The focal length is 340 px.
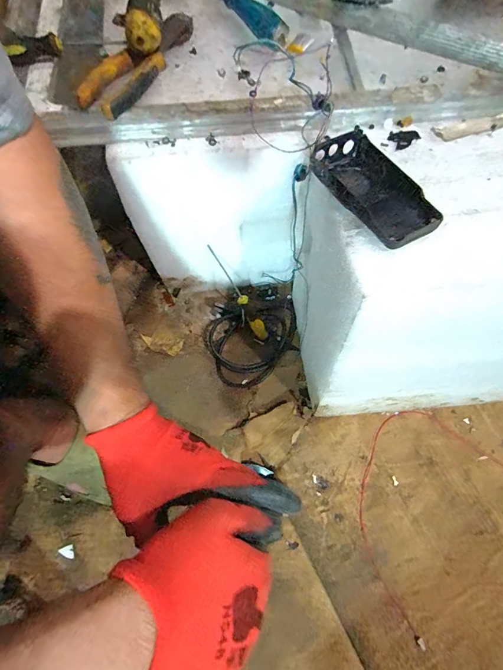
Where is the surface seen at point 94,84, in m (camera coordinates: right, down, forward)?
(-0.159, -0.253, 0.341)

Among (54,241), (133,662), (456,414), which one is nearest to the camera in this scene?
(133,662)

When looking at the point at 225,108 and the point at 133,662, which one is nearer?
the point at 133,662

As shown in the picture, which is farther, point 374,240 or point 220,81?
point 220,81

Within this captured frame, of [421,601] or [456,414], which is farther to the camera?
[456,414]

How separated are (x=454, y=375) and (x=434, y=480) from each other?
0.186 meters

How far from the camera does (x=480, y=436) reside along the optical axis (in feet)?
1.711

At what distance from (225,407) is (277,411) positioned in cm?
8.1

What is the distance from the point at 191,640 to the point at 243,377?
36.3 centimetres

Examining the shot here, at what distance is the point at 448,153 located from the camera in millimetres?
335

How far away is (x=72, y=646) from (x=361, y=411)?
16.11 inches

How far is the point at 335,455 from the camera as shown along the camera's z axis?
49.0cm

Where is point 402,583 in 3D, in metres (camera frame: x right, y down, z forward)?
(0.193, 0.319, 0.433)

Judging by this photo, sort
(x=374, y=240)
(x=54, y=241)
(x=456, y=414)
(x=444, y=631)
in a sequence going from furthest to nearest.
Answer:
(x=456, y=414) → (x=444, y=631) → (x=374, y=240) → (x=54, y=241)

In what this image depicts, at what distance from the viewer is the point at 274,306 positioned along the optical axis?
585 millimetres

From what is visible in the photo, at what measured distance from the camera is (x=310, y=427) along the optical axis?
1.643ft

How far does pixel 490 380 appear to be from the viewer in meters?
0.422

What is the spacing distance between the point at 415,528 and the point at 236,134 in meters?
0.539

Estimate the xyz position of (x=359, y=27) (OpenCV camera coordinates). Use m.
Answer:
(0.121, -0.347, 0.380)

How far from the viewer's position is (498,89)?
14.19 inches

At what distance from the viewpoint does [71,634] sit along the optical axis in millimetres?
176

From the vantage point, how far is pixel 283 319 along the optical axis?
575 millimetres

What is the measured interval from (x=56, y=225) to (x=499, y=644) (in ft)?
2.159
